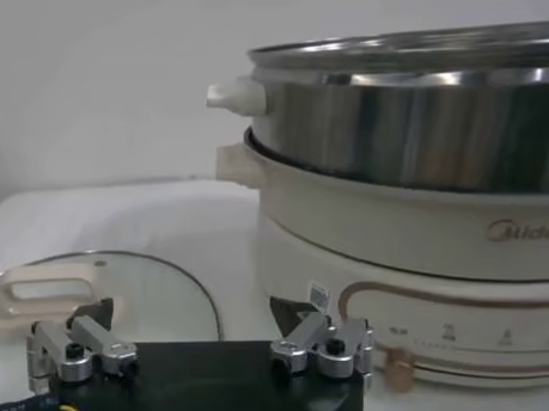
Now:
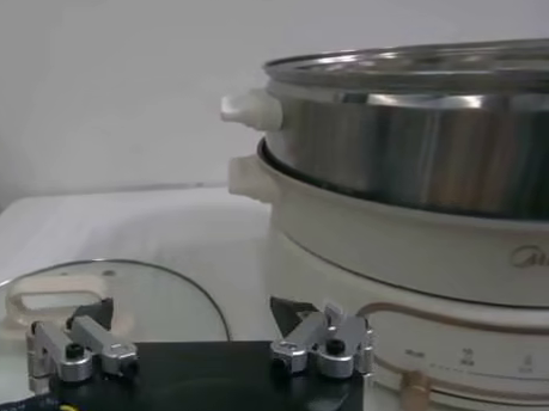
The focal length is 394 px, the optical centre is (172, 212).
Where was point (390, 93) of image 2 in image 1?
[372, 73]
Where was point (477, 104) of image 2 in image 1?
[457, 81]
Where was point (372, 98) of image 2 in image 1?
[355, 79]
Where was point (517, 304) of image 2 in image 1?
[495, 278]
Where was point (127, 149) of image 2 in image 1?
[118, 143]
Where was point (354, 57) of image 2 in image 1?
[340, 46]
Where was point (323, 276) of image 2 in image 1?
[309, 258]
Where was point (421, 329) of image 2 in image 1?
[404, 306]
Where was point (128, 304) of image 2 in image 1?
[120, 292]
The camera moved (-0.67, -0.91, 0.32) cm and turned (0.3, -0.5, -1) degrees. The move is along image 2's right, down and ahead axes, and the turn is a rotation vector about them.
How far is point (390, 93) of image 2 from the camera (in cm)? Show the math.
In image 1: (372, 73)
Lens distortion: small
Corrected for the turn = (372, 73) rotated by (-0.3, 0.5, 1) degrees = (378, 78)
Parallax in y = 78 - 93 = -15 px
Pixels from centre = 78 - 212 = -134 px
Depth = (focal length * move down - pixels from centre * move ahead) / parallax = (394 * (-0.91) - (-134) * 0.32) / (-15) = (-358.54 - (-42.88)) / (-15) = -315.66 / (-15) = 21.0 cm
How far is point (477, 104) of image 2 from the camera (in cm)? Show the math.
In image 1: (457, 81)
Lens distortion: small
Corrected for the turn = (457, 81) rotated by (-0.3, 0.5, 1) degrees = (464, 87)
Parallax in y = 87 - 104 = -17 px
Pixels from centre = 87 - 212 = -125 px
Depth = (focal length * move down - pixels from centre * move ahead) / parallax = (394 * (-0.91) - (-125) * 0.32) / (-17) = (-358.54 - (-40)) / (-17) = -318.54 / (-17) = 18.7 cm
